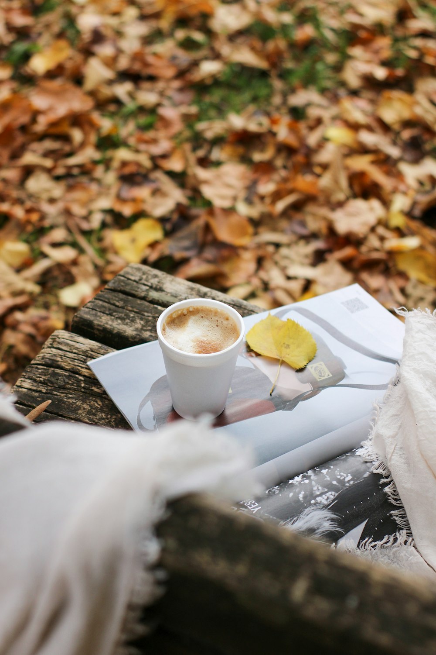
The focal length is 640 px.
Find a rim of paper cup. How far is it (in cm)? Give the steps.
Position in the image: (197, 302)
Edges: (156, 323), (244, 326)
Size in pixels = sqrt((244 - 156)^2 + (326 - 323)^2) = 88 px
True size ≈ 7.7 cm
Distance = focal length * true size / size in pixels = 640 * 7.7 / 88 = 56.0 cm
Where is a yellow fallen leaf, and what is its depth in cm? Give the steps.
Position in the image: (282, 342)
Edges: (250, 329), (315, 354)
Size in pixels = sqrt((315 - 250)^2 + (354 - 329)^2) = 70 px
True size ≈ 6.7 cm
Distance = focal length * true size / size in pixels = 640 * 6.7 / 70 = 61.3 cm
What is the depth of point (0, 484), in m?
0.330
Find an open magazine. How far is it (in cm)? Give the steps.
Position in the image: (294, 399)
Edges: (120, 410), (394, 368)
Size in pixels = sqrt((394 - 120)^2 + (410 - 368)^2) = 277 px
True size ≈ 25.7 cm
Distance = focal length * true size / size in pixels = 640 * 25.7 / 277 = 59.4 cm
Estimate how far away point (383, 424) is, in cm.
54.3
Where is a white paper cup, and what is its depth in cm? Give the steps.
Position in the image: (200, 370)
Edges: (196, 417), (202, 298)
Size in pixels = sqrt((202 - 196)^2 + (417 - 298)^2) = 119 px
True size ≈ 9.9 cm
Distance = focal length * true size / size in pixels = 640 * 9.9 / 119 = 53.2 cm
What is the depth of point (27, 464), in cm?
33.3
